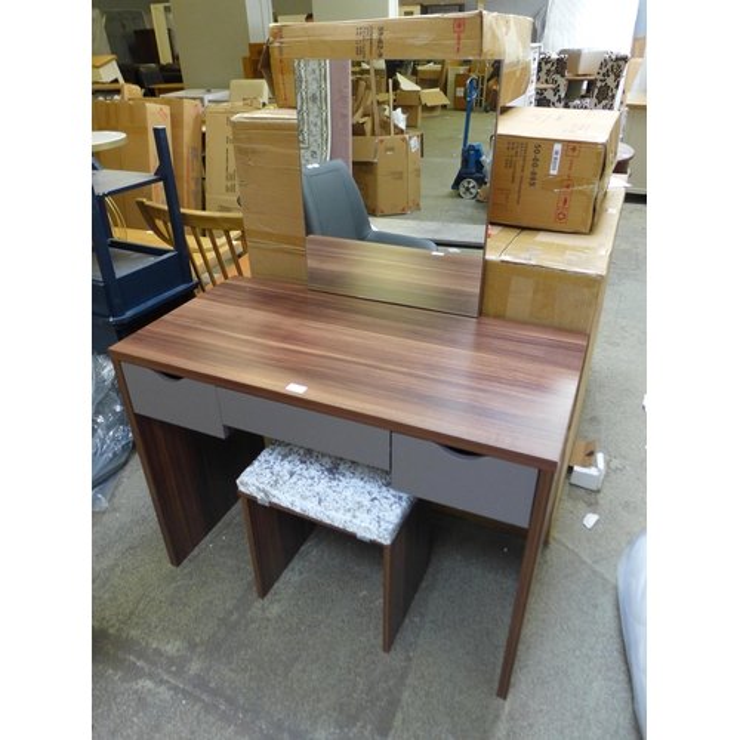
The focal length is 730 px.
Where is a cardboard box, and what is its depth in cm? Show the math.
Position in the image: (555, 286)
Edges: (552, 517), (614, 179)
Apparent size = √((614 - 552)² + (517 - 179)²) = 344 px
Physical size ≈ 83.2 cm
Depth = focal length · physical size / apparent size = 730 · 83.2 / 344 = 176.6 cm
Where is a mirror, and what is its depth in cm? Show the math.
Position in the image: (434, 199)
Edges: (366, 65), (446, 311)
Apparent size = √((446 - 366)² + (311 - 65)²) = 259 px
Physical size ≈ 69.9 cm
Depth = focal length · physical size / apparent size = 730 · 69.9 / 259 = 197.0 cm
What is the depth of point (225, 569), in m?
2.103
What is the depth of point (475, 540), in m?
2.181
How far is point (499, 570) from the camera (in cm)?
208.4
